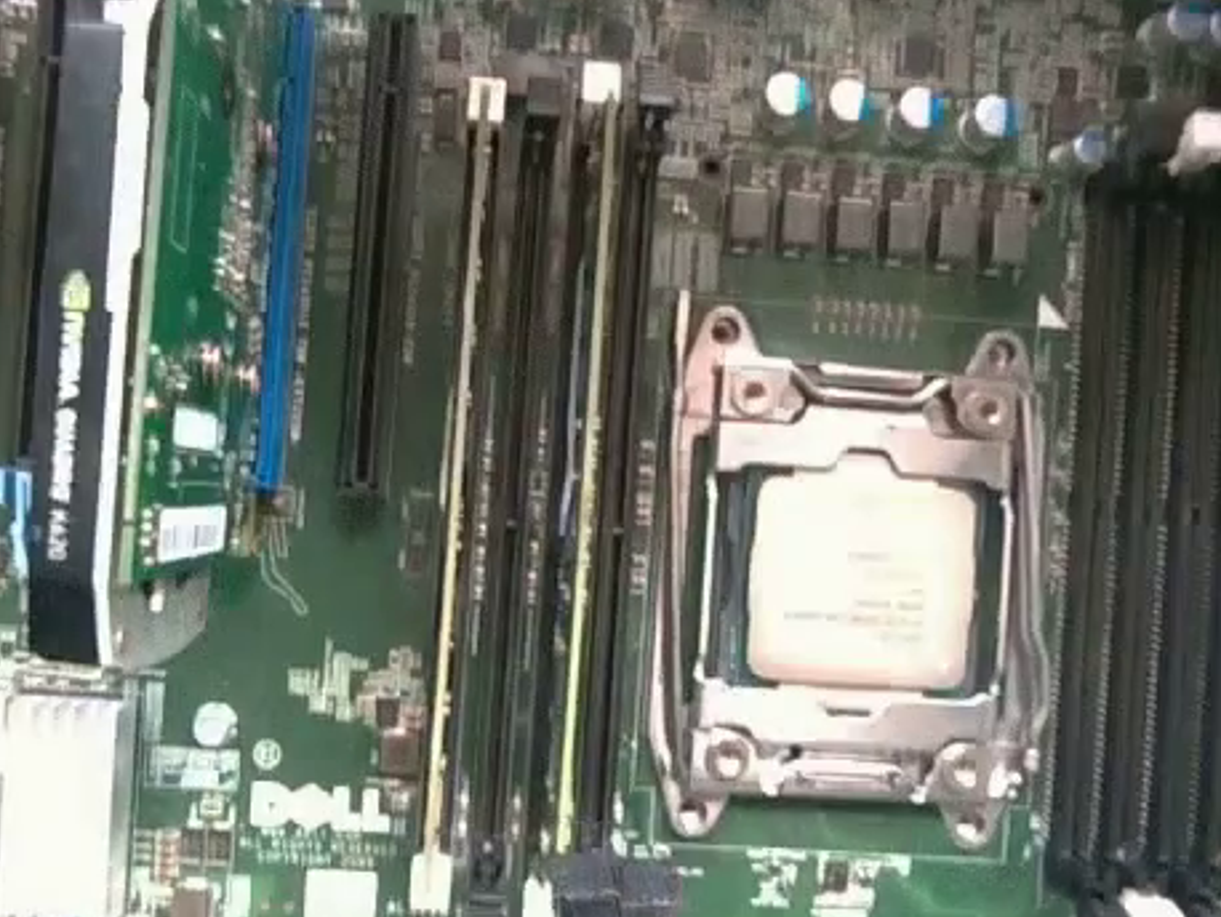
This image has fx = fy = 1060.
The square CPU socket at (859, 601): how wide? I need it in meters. 0.044 meters, roughly.
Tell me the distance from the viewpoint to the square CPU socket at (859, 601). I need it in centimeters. Roughly 20.1 centimeters from the viewpoint.
